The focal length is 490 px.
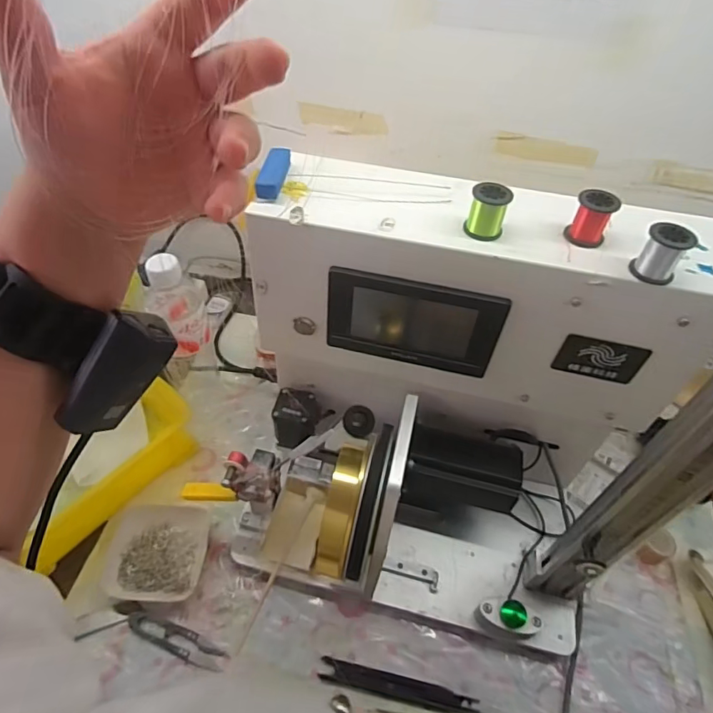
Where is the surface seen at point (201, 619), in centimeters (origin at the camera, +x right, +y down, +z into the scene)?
(-15.6, 26.2, 49.3)

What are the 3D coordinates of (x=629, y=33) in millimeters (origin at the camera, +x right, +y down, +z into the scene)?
(266, -315, 482)

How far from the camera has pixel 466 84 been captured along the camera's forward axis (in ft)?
1.79

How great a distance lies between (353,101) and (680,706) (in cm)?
70.5

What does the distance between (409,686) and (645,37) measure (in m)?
0.66

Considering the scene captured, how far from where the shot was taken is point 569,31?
49.3cm

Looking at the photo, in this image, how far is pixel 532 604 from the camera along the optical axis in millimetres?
498

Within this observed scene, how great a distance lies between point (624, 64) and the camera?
1.655 feet

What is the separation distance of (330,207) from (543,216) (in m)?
0.16

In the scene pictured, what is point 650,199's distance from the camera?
1.920 ft

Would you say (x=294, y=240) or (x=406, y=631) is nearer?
(x=294, y=240)

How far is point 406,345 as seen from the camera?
48.4 cm

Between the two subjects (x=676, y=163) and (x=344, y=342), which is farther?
(x=676, y=163)

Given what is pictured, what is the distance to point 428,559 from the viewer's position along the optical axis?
1.712 ft

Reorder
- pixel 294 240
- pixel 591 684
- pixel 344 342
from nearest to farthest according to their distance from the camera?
pixel 294 240, pixel 344 342, pixel 591 684

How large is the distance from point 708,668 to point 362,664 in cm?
33.0

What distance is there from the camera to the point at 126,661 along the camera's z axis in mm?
466

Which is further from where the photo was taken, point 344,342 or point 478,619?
point 478,619

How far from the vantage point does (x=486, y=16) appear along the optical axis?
0.49 m

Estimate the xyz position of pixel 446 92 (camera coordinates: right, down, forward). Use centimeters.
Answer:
(10.1, -30.1, 55.6)

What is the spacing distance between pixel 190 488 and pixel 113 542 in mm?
126

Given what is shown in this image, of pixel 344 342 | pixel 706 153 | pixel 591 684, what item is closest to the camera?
pixel 344 342

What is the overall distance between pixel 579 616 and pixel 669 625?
3.85 inches
